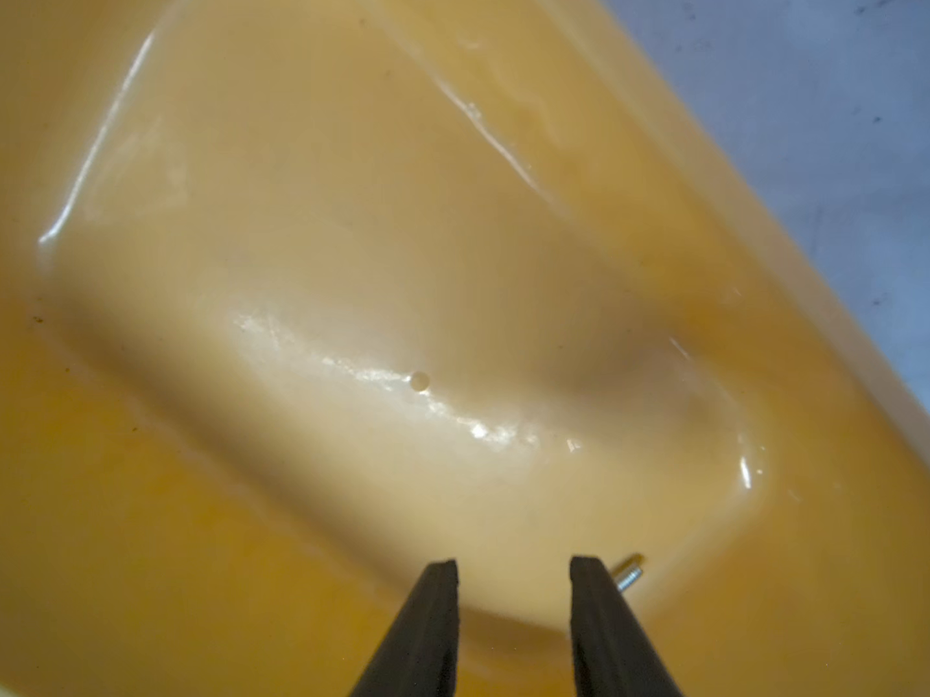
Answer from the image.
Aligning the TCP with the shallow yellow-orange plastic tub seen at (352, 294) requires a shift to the left.
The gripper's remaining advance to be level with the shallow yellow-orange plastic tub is 6.0 cm.
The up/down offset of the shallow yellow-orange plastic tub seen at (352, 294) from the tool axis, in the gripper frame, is 4.0 cm up.
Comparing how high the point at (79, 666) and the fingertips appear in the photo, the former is lower.
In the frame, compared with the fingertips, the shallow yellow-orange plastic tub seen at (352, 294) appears higher.
